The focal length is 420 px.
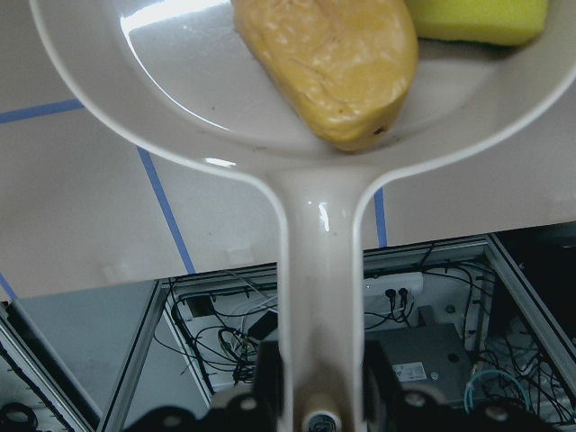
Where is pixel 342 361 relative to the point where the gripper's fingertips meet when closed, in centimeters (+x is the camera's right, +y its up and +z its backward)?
(0.6, 0.8, 1.6)

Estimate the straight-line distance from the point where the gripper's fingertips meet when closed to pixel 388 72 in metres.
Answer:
0.119

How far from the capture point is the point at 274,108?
0.204m

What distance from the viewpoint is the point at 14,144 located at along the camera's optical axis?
0.421m

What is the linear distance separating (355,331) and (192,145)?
0.325ft

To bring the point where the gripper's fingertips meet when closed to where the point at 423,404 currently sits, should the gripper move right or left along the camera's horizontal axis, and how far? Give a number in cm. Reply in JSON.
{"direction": "right", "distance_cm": 2.3}

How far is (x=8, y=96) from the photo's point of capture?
1.296 feet

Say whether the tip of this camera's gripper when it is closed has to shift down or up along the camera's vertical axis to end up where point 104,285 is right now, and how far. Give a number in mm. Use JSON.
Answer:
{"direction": "down", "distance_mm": 28}

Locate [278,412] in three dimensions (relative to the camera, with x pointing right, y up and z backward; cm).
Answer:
(-0.3, -6.1, -13.1)

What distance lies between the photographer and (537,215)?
0.476 metres

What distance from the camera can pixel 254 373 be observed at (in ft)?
0.439

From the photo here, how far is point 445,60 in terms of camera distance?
199 mm

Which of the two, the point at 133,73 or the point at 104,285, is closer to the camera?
the point at 133,73

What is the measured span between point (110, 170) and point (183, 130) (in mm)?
282

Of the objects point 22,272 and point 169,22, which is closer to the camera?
point 169,22

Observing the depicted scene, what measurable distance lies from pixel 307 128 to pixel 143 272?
0.379 meters

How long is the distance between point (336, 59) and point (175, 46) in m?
0.082

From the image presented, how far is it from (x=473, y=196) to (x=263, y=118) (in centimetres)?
33.9

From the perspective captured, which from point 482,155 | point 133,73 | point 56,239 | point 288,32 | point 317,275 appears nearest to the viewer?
point 317,275

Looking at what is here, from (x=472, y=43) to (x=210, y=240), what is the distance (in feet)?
1.181

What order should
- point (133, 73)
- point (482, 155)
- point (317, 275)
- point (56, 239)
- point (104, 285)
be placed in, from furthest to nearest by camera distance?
point (104, 285), point (56, 239), point (482, 155), point (133, 73), point (317, 275)

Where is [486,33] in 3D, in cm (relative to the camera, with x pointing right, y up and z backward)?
(8.7, 8.1, -18.3)

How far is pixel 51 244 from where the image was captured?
0.487m

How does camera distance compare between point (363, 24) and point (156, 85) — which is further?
point (156, 85)

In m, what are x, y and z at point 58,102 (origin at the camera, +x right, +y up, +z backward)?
(-0.221, 0.111, -0.399)

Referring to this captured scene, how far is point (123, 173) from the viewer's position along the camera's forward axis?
0.441 meters

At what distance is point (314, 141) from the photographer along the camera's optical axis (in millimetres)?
202
